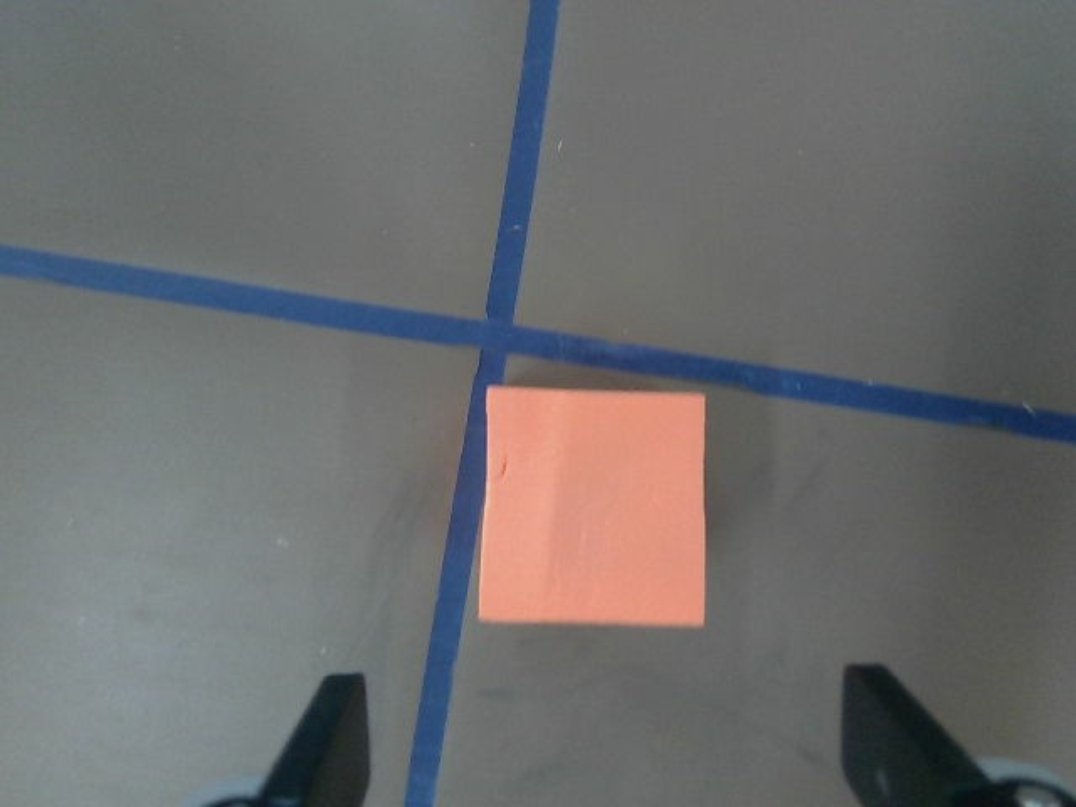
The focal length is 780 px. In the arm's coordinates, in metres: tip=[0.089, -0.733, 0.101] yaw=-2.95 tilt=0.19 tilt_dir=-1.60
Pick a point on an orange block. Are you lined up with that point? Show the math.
Orange block: pixel (596, 513)
Where the gripper would land: (568, 602)
Error right in the picture ≈ 0.005 m
Error up in the picture ≈ 0.033 m
Picture right, in the arm's axes = (cos(yaw), sin(yaw)) = (cos(-2.95), sin(-2.95)) = (-0.982, -0.190)
Picture up, in the arm's axes = (-sin(yaw), cos(yaw)) = (0.190, -0.982)
Move = error right · picture right + error up · picture up = 0.005 · (-0.982, -0.190) + 0.033 · (0.190, -0.982) = (0.001, -0.033) m
Goal = tip + move = (0.089, -0.733) + (0.001, -0.033) = (0.090, -0.766) m
Distance to move = √(0.001² + (-0.033)²) = 0.033 m
Lined up (within 0.02 m)? 0.033 ≥ 0.02, so no
